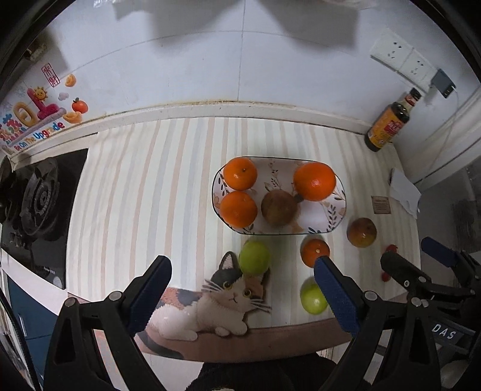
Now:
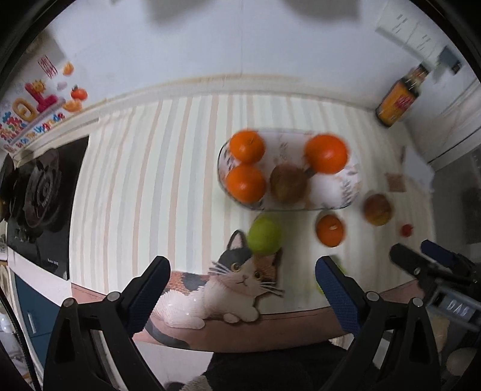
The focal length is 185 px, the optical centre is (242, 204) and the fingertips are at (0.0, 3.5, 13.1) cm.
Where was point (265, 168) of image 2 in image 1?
[257, 194]
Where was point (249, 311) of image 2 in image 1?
[239, 325]
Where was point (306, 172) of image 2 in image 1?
[295, 198]
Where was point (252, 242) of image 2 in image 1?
[242, 263]
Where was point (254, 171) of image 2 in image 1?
[246, 197]
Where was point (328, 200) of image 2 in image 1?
[314, 224]
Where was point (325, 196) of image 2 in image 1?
[312, 221]
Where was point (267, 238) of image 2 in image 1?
[256, 260]
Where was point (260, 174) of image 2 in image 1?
[252, 201]
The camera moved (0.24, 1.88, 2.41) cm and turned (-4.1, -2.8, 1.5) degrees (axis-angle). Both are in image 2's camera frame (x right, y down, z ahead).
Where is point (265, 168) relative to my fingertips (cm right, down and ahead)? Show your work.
In image 1: (257, 194)
Lens distortion: small
With the camera's turn undone = (257, 194) rotated by (4.1, 2.8, -1.5) degrees = (266, 180)
Shift in y = 180 - 168 = 12 px
Pixels from centre = 180 - 204 = -24 px
Depth = (focal length * move down - pixels from centre * move ahead) / shift = (185 * 1.88 - (-24) * 2.41) / 12 = (347.8 - (-57.84)) / 12 = 405.64 / 12 = 33.8 cm
Right of the camera: about 4.5 cm
Down from the camera: about -6.6 cm
From the fingertips = (right, down, depth) - fingertips = (4.5, -6.6, 33.8) - (0.0, 3.5, 13.1) = (4.5, -10.1, 20.7) cm
If I closed now, would that point be between the fingertips? no
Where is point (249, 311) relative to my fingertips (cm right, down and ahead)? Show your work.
In image 1: (239, 325)
Lens distortion: too large to triangulate
Estimated depth: about 27.7 cm
Right of the camera: about 1.4 cm
Down from the camera: about 18.3 cm
From the fingertips = (right, down, depth) - fingertips = (1.4, 18.3, 27.7) - (0.0, 3.5, 13.1) = (1.4, 14.8, 14.6) cm
If I closed now, would that point be between the fingertips? no
